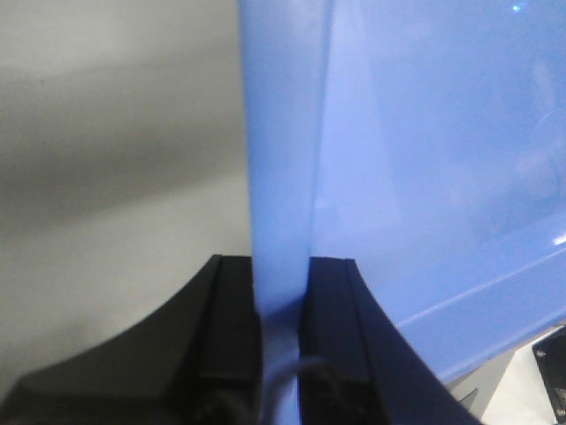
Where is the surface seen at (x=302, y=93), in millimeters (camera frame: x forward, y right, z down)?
(86, 6, -20)

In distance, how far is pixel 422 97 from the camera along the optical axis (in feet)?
0.800

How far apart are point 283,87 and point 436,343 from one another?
0.176 m

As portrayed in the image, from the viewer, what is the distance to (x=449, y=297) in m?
0.232

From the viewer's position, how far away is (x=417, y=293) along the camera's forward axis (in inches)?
9.21

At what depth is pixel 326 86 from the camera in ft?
0.818

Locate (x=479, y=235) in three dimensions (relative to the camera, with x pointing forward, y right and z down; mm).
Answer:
(237, 112, 23)

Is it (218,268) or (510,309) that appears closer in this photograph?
(218,268)

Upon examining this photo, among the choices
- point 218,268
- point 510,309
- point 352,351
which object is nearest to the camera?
point 352,351

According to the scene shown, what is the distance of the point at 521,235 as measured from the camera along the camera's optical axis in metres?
0.241

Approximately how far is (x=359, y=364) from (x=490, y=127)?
0.685 feet

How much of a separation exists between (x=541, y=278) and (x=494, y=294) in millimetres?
24

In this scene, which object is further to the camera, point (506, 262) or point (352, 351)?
point (506, 262)

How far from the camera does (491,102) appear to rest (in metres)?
0.237

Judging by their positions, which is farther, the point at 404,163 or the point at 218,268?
the point at 404,163

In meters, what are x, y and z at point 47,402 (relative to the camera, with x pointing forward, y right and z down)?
(0.051, -0.026, 0.024)

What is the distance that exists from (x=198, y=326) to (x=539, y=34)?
25.7 centimetres

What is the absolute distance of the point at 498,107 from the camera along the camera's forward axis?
23.8cm

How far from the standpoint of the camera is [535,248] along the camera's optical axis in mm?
238

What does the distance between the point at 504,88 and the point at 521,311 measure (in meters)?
0.115

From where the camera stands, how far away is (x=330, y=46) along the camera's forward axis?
0.248m

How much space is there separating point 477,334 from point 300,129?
0.561 ft

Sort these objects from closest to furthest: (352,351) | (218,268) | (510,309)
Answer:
(352,351) → (218,268) → (510,309)
